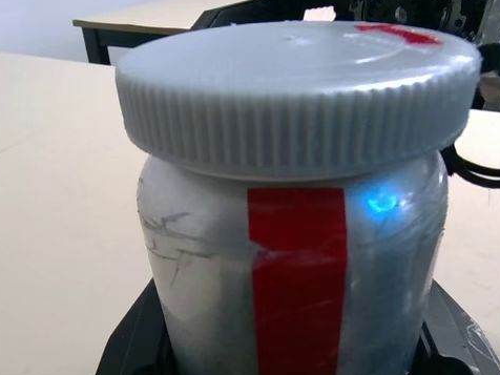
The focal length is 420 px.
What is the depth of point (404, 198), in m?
0.064
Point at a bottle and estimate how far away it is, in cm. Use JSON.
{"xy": [293, 180], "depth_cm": 5.8}
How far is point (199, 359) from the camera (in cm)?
8.1
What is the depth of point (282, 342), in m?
0.071
